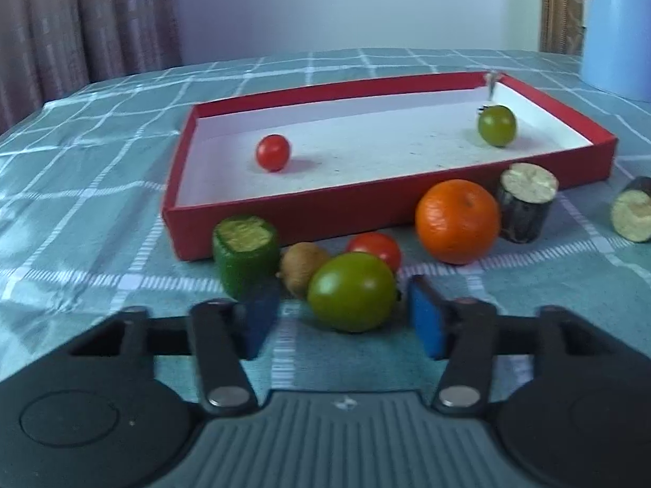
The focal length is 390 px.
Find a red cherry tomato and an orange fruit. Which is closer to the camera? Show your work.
Red cherry tomato: pixel (272, 150), depth ~ 28.0 cm
Orange fruit: pixel (457, 214), depth ~ 18.7 cm
Depths: 18.7 < 28.0
Closer: orange fruit
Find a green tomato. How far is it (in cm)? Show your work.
Position in the image: (351, 296)
Opposite edges: (316, 272), (392, 310)
Span in pixels = sqrt((392 - 316)**2 + (310 - 272)**2) = 85 px
True span ~ 3.4 cm
Depth = focal length * true span / span in pixels = 390 * 3.4 / 85 = 15.6 cm
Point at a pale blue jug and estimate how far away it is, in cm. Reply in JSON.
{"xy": [624, 55], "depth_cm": 46.0}
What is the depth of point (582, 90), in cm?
49.1
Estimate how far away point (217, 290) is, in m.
0.19
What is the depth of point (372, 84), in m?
0.38
